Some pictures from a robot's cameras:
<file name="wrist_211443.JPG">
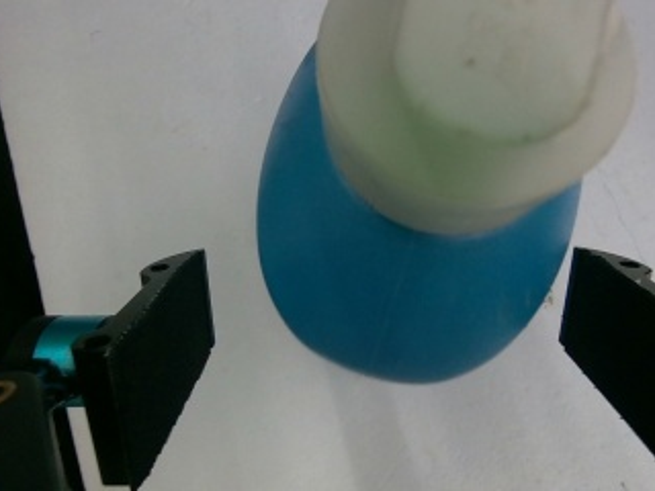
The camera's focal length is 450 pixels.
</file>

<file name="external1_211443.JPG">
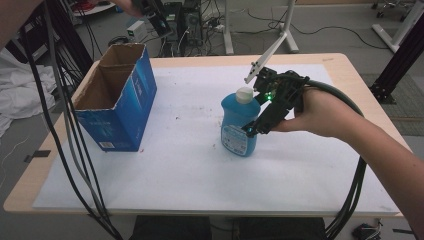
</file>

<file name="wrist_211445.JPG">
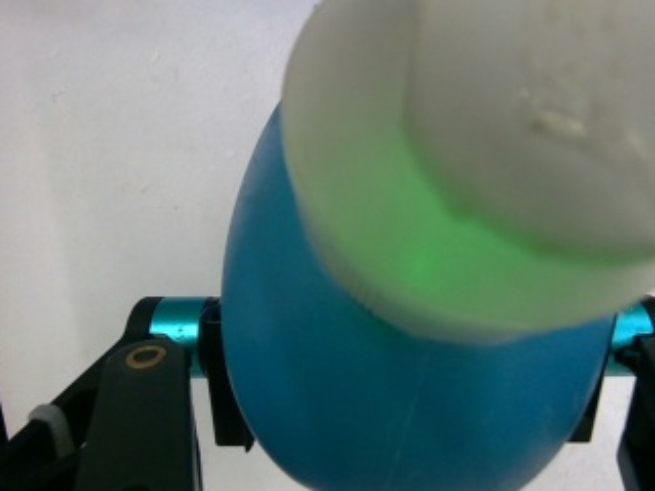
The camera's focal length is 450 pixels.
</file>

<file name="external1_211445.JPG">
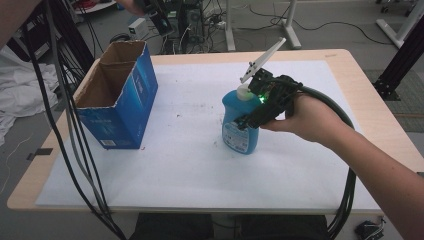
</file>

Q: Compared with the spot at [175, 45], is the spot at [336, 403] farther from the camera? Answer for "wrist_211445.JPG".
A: No.
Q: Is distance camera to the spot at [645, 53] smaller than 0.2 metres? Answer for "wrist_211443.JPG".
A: No.
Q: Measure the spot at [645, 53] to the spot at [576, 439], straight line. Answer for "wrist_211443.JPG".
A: About 0.223 metres.
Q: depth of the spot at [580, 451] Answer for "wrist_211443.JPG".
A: About 0.208 metres.
